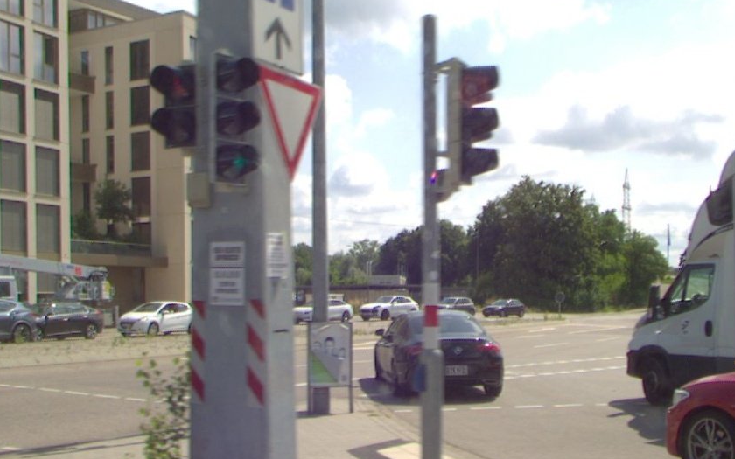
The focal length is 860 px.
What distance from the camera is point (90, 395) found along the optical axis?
45.7ft

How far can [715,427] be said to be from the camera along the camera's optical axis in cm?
700

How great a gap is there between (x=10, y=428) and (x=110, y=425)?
1.20 meters

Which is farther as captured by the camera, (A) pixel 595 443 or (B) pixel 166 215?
(B) pixel 166 215

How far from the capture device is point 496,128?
19.7 feet

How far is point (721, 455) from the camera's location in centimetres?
698

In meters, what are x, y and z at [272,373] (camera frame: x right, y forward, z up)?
(-0.65, 5.80, -0.95)

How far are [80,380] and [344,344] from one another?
6564 millimetres

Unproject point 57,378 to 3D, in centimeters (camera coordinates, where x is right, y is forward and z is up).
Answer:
(-602, 1638, -278)

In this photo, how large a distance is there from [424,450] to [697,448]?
285 cm

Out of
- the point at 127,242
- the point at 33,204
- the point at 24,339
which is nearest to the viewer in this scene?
the point at 24,339

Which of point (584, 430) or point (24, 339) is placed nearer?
point (584, 430)

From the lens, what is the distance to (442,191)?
20.1ft

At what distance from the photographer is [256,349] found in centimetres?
578

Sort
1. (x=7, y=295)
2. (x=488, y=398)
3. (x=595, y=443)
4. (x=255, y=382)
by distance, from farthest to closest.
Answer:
(x=7, y=295), (x=488, y=398), (x=595, y=443), (x=255, y=382)

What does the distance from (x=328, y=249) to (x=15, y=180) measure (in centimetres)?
4610

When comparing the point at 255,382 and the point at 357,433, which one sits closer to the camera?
the point at 255,382

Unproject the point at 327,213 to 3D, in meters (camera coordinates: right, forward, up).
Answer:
(-0.57, 12.29, 0.20)

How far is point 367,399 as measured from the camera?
13.9 m

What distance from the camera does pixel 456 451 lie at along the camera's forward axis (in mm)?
8943

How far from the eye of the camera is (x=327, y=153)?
12.4 metres

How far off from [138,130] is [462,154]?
67478mm

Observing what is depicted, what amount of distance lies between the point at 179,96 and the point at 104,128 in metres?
69.6
